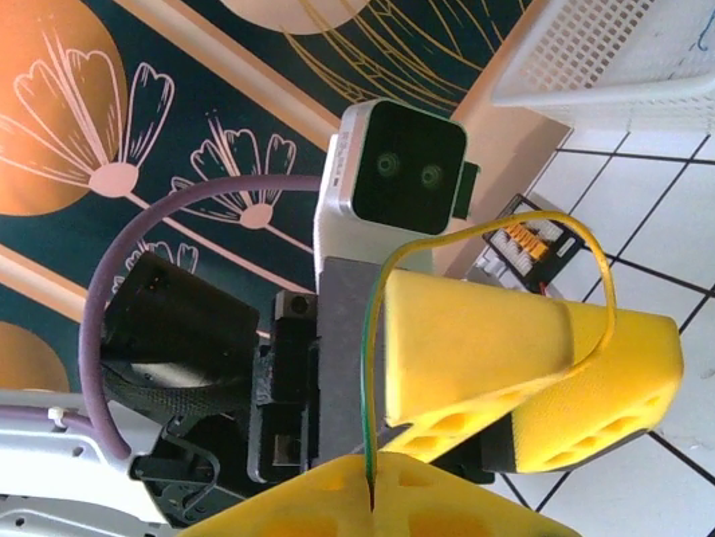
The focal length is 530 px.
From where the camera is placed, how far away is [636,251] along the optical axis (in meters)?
0.44

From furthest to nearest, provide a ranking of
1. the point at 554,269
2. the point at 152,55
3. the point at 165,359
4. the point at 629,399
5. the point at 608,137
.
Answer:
the point at 152,55 → the point at 608,137 → the point at 554,269 → the point at 165,359 → the point at 629,399

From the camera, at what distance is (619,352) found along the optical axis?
12.6cm

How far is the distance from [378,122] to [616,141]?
1.490ft

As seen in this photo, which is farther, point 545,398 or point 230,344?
point 230,344

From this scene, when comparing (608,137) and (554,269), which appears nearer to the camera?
(554,269)

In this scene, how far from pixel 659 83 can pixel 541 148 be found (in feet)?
1.06

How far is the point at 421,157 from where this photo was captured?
18.6cm

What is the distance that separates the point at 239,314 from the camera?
9.04 inches

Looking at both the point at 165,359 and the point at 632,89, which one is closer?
the point at 165,359

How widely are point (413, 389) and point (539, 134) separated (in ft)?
2.18

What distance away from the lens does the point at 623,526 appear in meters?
0.32

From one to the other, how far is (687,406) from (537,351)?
0.29 metres

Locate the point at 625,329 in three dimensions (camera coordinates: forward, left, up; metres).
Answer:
(0.127, -0.065, -0.015)

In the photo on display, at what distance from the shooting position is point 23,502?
1.183 ft

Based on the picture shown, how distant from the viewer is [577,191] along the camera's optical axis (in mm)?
556

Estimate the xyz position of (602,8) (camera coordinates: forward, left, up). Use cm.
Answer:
(60.1, -27.7, 29.2)

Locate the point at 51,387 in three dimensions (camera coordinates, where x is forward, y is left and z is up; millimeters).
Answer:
(676, 396, -154)

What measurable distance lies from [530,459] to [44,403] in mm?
280

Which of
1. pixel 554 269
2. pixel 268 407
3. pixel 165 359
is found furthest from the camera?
pixel 554 269

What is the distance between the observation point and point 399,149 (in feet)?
0.60

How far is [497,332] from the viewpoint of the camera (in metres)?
0.11

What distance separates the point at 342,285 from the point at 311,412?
0.139 ft
